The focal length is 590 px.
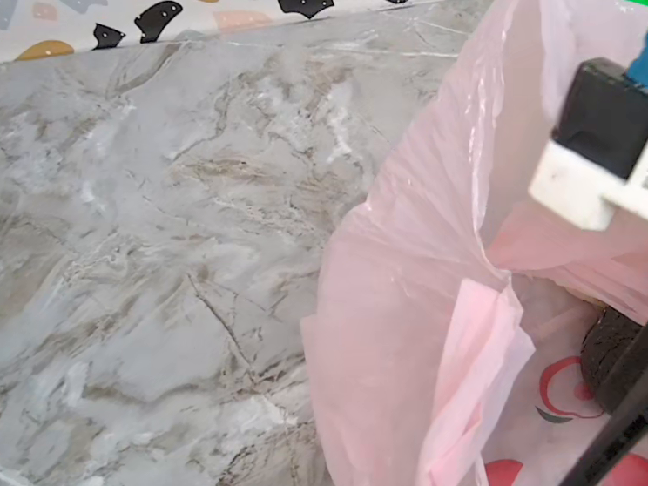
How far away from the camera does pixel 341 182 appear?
50.8cm

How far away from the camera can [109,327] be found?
44.4 cm

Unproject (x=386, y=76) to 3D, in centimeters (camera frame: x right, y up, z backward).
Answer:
(6.5, 14.9, -59.5)

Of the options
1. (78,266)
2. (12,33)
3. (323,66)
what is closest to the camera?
(78,266)

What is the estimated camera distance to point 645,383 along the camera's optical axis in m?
0.157

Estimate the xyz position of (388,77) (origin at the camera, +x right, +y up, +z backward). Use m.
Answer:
(0.067, 0.148, -0.593)

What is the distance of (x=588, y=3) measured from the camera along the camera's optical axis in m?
0.209

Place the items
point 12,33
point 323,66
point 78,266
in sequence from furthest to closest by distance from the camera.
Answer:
point 12,33, point 323,66, point 78,266

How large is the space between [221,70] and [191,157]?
0.115 metres

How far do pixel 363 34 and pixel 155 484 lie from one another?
0.454 meters

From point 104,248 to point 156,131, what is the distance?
0.125 metres

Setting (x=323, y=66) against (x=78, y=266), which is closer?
(x=78, y=266)

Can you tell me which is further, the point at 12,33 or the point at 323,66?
the point at 12,33

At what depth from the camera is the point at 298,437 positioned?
14.53 inches

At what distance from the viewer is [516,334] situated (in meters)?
0.130

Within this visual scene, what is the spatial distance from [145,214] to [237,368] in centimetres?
15.9

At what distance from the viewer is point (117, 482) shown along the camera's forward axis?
0.371 m

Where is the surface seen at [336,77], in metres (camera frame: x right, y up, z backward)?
(0.018, 0.146, -0.599)

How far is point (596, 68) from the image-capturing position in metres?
0.174

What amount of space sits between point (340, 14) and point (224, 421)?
0.478 metres

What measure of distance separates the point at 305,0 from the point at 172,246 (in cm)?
33.8

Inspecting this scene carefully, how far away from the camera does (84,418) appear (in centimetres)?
40.2
